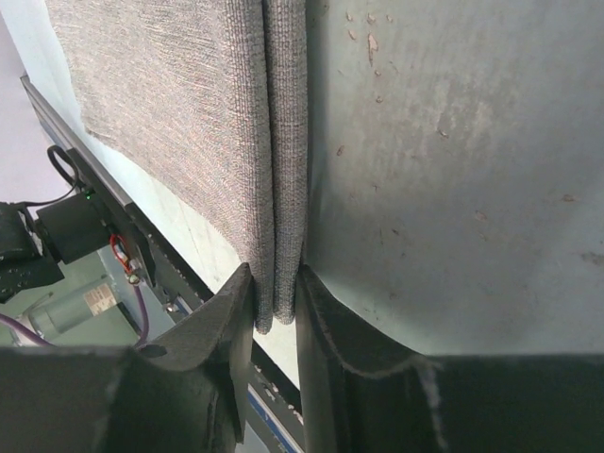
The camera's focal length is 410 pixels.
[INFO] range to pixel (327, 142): 112 mm
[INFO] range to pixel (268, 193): 121 mm
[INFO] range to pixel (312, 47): 100 mm
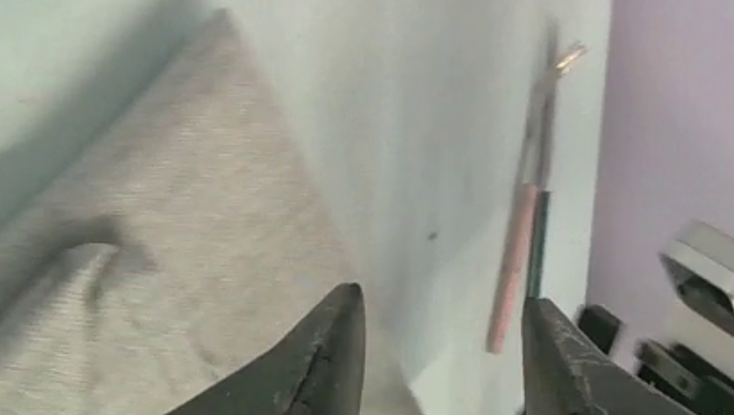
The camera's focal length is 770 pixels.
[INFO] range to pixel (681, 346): 338 mm
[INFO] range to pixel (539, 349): 117 mm
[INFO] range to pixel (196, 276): 235 mm
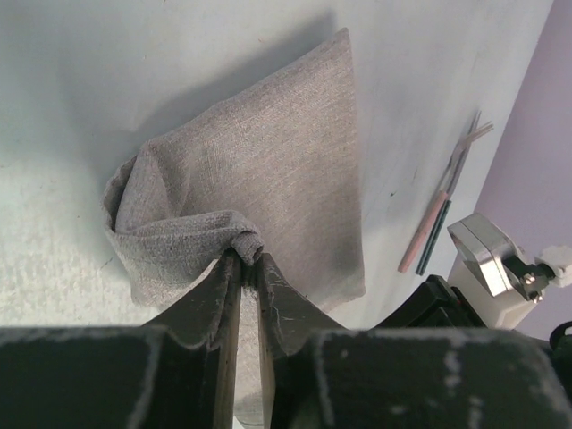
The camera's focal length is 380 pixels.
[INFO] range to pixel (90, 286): 171 mm
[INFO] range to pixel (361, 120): 302 mm
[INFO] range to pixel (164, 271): 143 mm
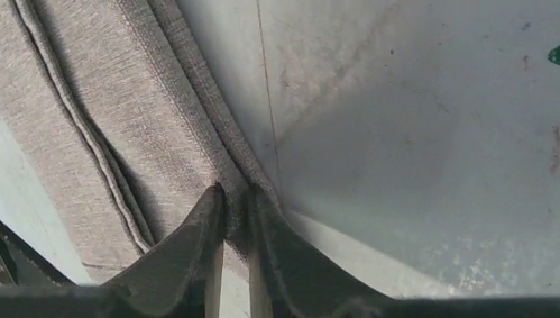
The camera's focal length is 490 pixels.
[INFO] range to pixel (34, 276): 437 mm
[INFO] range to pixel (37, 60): 181 mm
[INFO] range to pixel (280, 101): 130 mm
